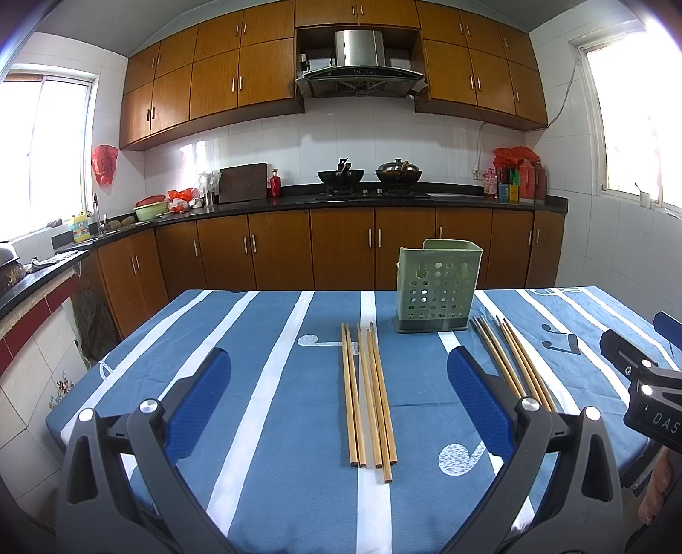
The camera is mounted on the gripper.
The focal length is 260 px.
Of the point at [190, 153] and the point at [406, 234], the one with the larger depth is the point at [190, 153].
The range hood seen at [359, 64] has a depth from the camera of 1.38 metres.
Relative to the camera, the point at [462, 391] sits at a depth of 0.10 metres.
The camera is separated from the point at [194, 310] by 0.51 metres.
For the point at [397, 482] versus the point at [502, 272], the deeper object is the point at [502, 272].
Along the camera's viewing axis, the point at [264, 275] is 1.65 metres out.
